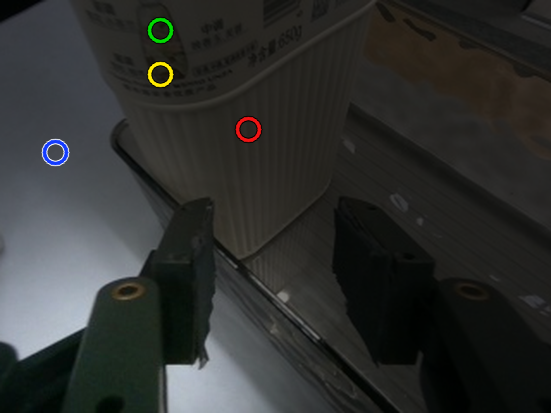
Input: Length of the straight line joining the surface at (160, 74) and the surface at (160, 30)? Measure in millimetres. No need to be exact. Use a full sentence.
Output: The surface at (160, 30) lies at a distance from the surface at (160, 74) of about 12 mm.
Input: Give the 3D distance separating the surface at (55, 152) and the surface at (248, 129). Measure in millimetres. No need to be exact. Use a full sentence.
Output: Measured in 3D, the distance from the surface at (55, 152) to the surface at (248, 129) is 182 mm.
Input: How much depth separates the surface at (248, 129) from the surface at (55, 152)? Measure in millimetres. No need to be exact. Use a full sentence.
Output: The front-to-back separation from the surface at (248, 129) back to the surface at (55, 152) is 118 mm.
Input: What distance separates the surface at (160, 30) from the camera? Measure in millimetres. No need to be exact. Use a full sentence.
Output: Measured from the camera, the surface at (160, 30) is 79 mm away.
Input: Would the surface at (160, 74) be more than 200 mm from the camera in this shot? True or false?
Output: False.
